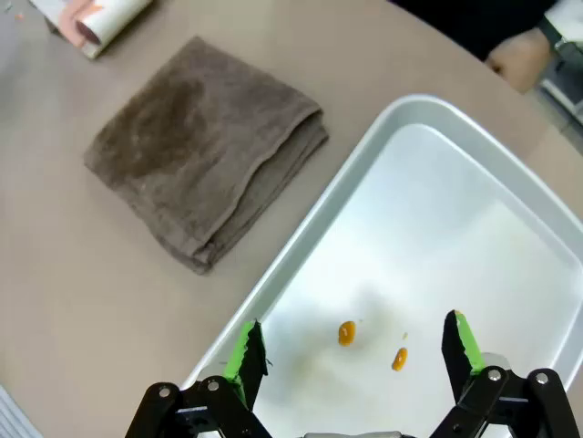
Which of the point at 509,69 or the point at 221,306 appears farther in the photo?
the point at 509,69

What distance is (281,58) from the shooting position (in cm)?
27.4

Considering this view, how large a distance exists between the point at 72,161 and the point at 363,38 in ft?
0.985

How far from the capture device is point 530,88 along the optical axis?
32.8 cm

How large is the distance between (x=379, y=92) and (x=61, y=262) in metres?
0.320

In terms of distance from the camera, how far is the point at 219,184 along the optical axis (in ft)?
0.794

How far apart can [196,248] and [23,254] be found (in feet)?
0.639

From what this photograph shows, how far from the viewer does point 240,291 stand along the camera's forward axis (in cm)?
24.4

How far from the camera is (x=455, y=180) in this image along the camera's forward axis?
252mm

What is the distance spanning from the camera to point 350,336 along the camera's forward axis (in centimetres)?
23.5

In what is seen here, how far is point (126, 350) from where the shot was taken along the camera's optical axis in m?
0.238

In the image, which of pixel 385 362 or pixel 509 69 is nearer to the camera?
pixel 385 362

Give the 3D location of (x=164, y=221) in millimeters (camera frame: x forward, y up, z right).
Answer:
(235, 6, -90)

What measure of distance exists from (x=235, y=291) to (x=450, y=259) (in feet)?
0.557

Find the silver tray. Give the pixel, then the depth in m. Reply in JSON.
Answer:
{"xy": [509, 202], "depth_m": 0.247}

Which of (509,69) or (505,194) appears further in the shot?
(509,69)

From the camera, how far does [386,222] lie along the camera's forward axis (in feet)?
0.815

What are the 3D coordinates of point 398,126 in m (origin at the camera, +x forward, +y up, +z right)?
(0.258, 0.085, 0.094)
